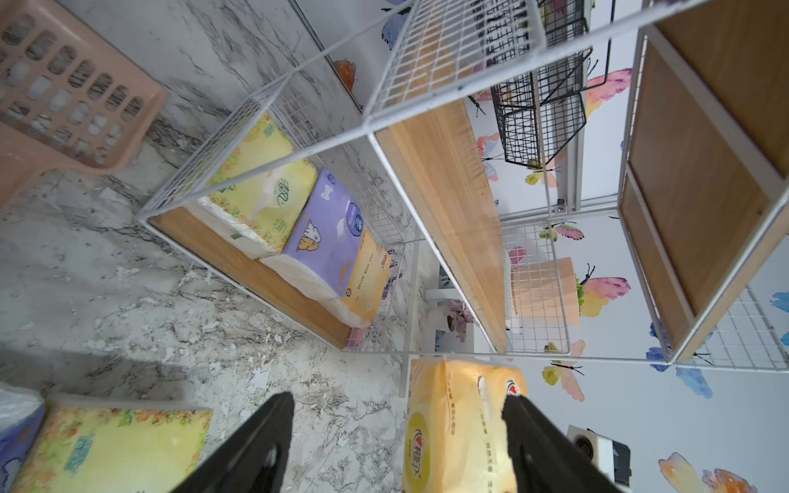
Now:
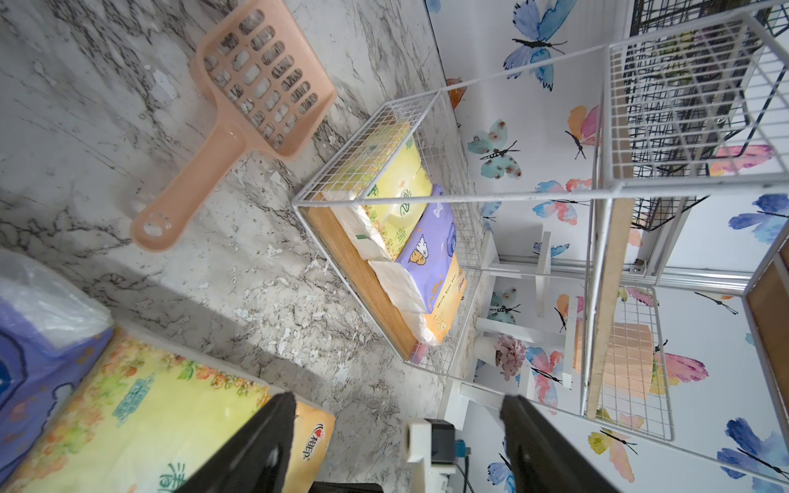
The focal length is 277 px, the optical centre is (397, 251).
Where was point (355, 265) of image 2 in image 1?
[244, 267]
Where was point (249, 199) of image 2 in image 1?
[73, 222]
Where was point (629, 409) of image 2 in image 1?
[566, 336]
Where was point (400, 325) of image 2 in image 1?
[323, 316]
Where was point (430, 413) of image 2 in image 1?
[389, 393]
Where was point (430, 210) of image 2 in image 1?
[316, 195]
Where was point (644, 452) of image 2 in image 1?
[589, 371]
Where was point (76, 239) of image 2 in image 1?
out of view
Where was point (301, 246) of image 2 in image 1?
[166, 260]
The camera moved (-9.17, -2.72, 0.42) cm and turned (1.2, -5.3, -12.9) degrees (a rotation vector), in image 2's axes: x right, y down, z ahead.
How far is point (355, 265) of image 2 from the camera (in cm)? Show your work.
Same point in image 1: (244, 267)
Lens distortion: small
Corrected for the turn = (244, 267) rotated by (-1.2, 5.3, 12.9) degrees = (275, 242)
Parallax in x = 275 - 355 = -80 px
Pixels from centre = 275 - 397 = -122 px
Depth = (focal length * move right - pixels from centre * move ahead) / parallax = (277 * (-9.17) - (-122) * 0.42) / (-80) = (-2540.09 - (-51.24)) / (-80) = -2488.85 / (-80) = 31.1 cm
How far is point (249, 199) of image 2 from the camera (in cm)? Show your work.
Same point in image 1: (73, 222)
Lens distortion: small
Corrected for the turn = (73, 222) rotated by (-1.2, 5.3, 12.9) degrees = (141, 168)
Parallax in x = 141 - 249 = -108 px
Pixels from centre = 141 - 397 = -256 px
Depth = (focal length * move right - pixels from centre * move ahead) / parallax = (277 * (-9.17) - (-256) * 0.42) / (-108) = (-2540.09 - (-107.52)) / (-108) = -2432.57 / (-108) = 22.5 cm
